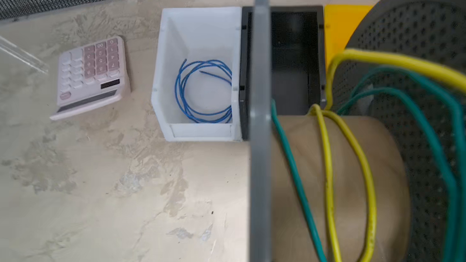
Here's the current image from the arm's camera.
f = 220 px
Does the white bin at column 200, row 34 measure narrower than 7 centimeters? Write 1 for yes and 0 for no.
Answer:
0
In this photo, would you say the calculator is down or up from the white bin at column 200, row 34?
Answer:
down
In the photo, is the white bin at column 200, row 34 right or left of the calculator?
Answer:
right
